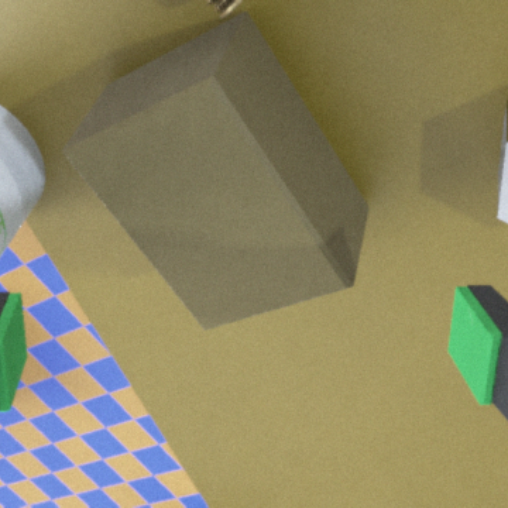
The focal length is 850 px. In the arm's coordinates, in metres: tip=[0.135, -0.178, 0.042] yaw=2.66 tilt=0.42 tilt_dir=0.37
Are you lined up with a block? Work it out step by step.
Block: pixel (223, 178)
Going straight down, the gripper lands at: (272, 216)
Offset right in the picture ≈ -0.011 m
Offset up in the picture ≈ 0.008 m
Picture right, in the arm's axes = (cos(yaw), sin(yaw)) = (cos(2.66), sin(2.66)) = (-0.886, 0.463)
Picture up, in the arm's axes = (-sin(yaw), cos(yaw)) = (-0.463, -0.886)
Move = offset right · picture right + offset up · picture up = -0.011 · (-0.886, 0.463) + 0.008 · (-0.463, -0.886) = (0.006, -0.012) m
New position = tip + move = (0.135, -0.178) + (0.006, -0.012) = (0.141, -0.190) m
Distance to move = √(0.006² + (-0.012)²) = 0.013 m
Lined up (within 0.02 m)? 0.013 < 0.02, so yes
